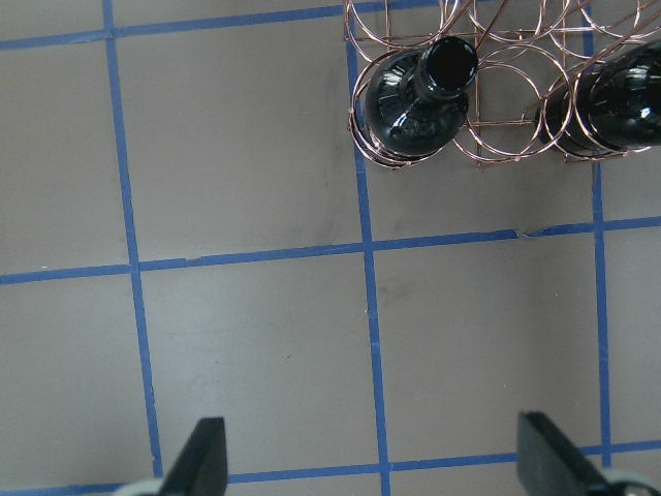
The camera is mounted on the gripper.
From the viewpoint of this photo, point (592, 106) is 36 centimeters away.
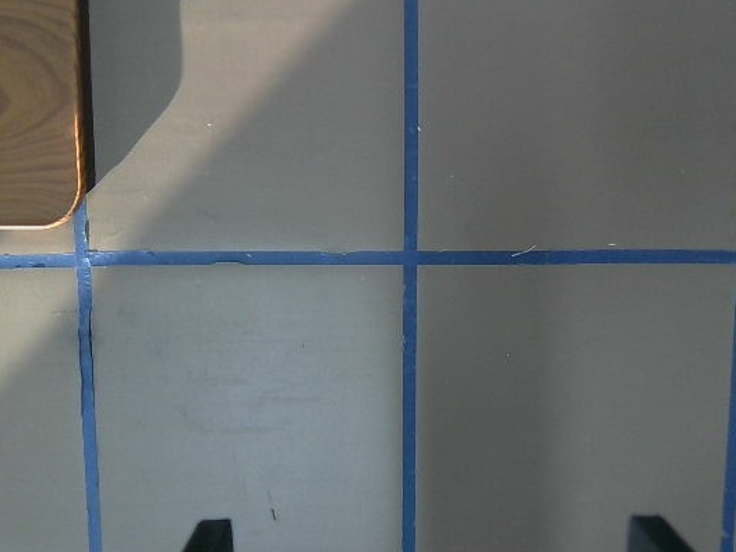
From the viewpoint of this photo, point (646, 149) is 46 centimeters away.
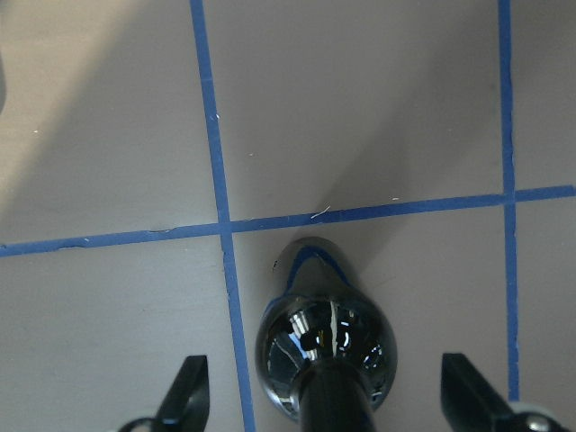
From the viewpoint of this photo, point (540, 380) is 37 centimeters away.
